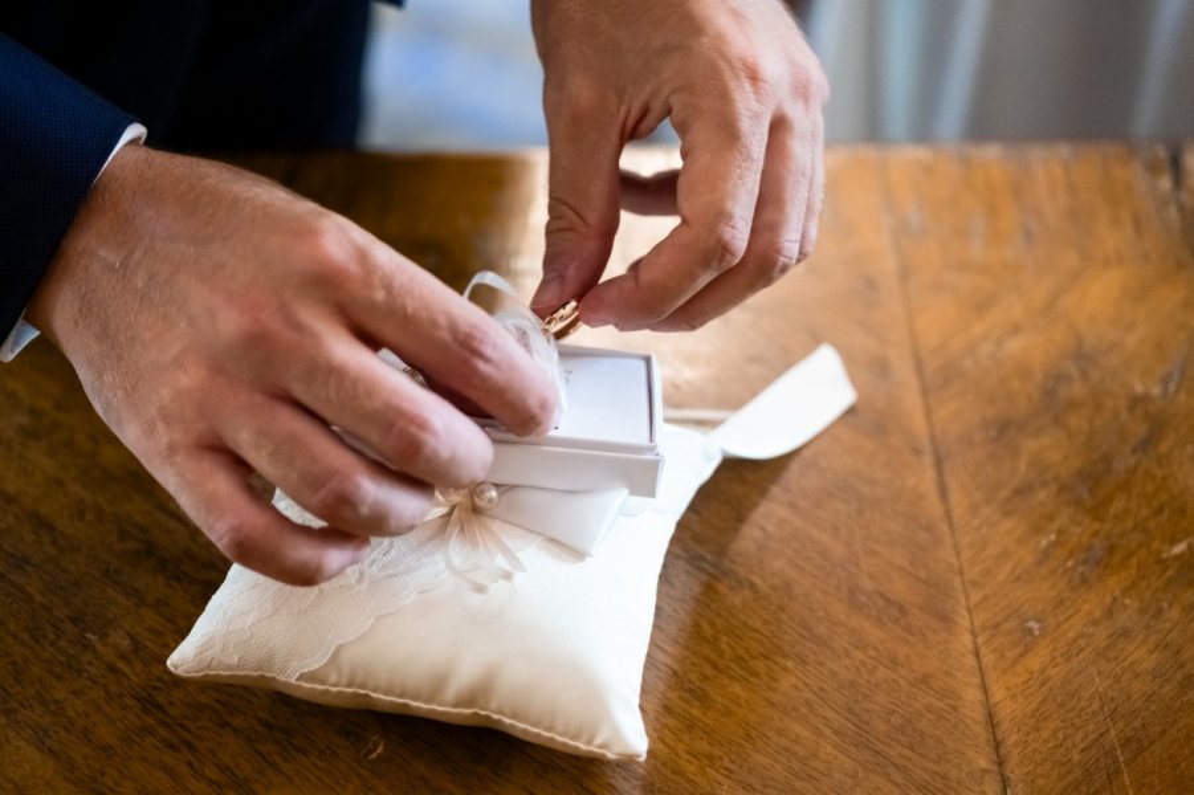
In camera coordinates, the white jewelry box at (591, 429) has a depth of 590 mm.
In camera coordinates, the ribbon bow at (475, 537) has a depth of 591 mm.
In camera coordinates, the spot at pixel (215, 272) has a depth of 536 mm.
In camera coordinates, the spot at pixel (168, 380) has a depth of 538 mm.
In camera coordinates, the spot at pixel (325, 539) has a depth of 536 mm.
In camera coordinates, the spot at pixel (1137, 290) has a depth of 748 mm.
